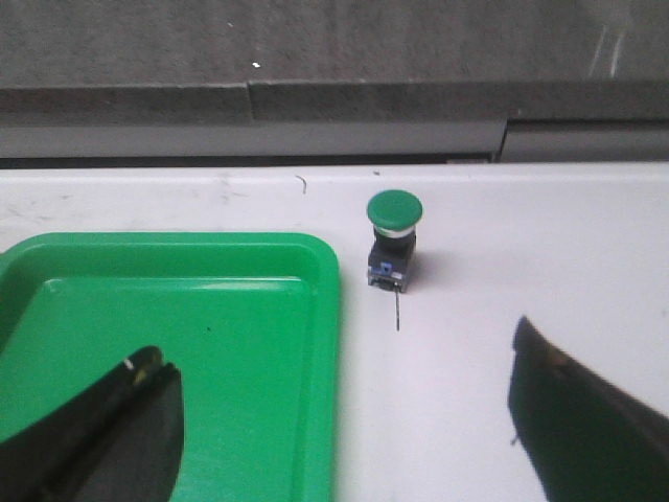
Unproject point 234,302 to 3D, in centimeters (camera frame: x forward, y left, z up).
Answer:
(38.8, 7.3, -4.8)

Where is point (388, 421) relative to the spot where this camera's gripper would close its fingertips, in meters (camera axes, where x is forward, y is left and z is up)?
(0.204, -0.032, -0.081)

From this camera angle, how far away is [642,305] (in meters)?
0.37

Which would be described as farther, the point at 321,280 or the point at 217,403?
the point at 321,280

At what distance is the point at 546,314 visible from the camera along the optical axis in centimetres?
37.0

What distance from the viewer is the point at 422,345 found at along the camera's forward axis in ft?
1.17

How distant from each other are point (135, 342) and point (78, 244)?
0.09 metres

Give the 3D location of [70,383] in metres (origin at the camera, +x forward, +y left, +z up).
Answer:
(0.349, 0.175, -0.097)

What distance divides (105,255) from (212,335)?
0.359 feet

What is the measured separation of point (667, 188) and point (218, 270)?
0.39 metres

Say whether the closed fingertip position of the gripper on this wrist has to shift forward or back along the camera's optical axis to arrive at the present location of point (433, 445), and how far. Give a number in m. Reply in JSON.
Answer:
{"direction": "forward", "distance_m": 0.193}

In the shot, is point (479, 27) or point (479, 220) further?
point (479, 27)

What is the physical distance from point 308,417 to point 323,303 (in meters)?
0.08

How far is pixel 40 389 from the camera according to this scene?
34.6 cm

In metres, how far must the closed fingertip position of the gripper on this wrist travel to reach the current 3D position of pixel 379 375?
0.23

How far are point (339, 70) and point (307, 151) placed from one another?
0.289ft

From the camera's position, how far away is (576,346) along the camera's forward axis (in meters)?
0.35

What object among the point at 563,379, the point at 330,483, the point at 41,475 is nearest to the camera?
the point at 41,475

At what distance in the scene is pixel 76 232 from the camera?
1.335ft

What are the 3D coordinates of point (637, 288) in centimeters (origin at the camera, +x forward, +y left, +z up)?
(38.2, -22.5, -3.6)

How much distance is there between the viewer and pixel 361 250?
0.42 m

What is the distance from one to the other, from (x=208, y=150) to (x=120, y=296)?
173 mm

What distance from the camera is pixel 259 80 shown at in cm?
43.6

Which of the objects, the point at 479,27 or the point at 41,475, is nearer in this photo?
the point at 41,475

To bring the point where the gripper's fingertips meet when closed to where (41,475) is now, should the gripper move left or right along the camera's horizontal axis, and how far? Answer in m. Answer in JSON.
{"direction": "left", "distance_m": 0.041}

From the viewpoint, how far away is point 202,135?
48.8 cm

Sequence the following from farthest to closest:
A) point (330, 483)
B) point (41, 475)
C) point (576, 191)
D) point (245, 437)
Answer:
point (576, 191), point (245, 437), point (330, 483), point (41, 475)
